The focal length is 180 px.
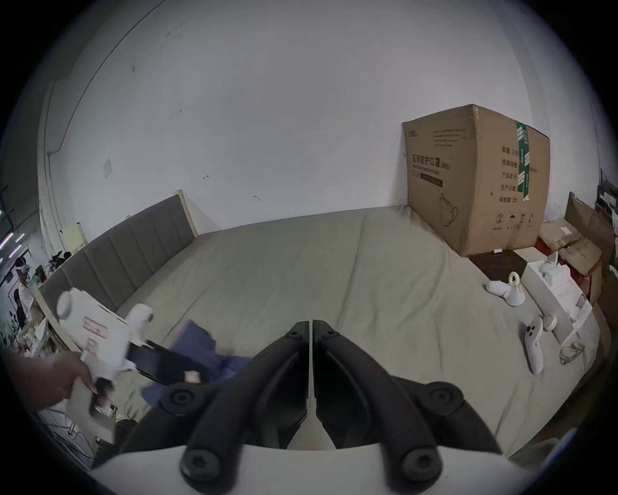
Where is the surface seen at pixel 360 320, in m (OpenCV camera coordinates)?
(0.117, 0.164, 0.381)

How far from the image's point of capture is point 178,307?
0.517m

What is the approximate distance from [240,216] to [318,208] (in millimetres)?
531

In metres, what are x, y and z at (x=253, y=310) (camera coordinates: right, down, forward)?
(-0.151, 0.171, 0.466)

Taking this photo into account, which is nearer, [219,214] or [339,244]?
[339,244]

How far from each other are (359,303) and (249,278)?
37.7cm

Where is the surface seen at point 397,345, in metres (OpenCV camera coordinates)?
(0.179, 0.196, 0.306)

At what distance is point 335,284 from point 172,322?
53.6 cm

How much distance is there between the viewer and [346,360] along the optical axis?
67 millimetres

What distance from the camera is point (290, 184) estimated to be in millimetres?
1044

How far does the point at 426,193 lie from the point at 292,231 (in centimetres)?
69.3

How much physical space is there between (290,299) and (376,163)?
2.879ft

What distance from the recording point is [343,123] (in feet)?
2.756

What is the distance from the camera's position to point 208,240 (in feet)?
3.521

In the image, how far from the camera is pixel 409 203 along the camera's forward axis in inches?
38.21

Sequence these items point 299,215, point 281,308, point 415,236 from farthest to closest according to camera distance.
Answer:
1. point 299,215
2. point 415,236
3. point 281,308

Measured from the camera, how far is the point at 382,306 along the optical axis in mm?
405

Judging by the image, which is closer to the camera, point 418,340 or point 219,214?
point 418,340

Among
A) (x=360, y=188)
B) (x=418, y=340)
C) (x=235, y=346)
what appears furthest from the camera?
(x=360, y=188)

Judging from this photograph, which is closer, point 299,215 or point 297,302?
point 297,302

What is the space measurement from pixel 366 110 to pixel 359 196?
0.511 m

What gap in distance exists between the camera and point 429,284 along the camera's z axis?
42.5 centimetres

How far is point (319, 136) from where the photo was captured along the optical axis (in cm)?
89.2
